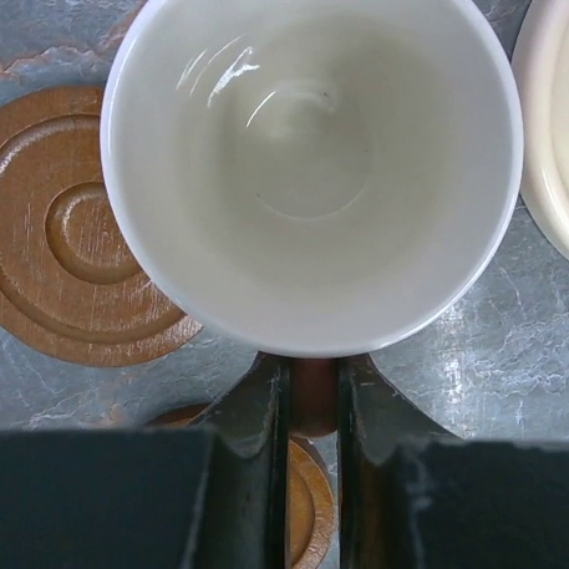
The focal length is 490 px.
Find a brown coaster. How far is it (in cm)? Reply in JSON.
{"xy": [45, 260], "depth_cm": 19.2}
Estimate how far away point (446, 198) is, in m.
0.116
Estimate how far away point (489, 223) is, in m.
0.103
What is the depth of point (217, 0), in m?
0.097
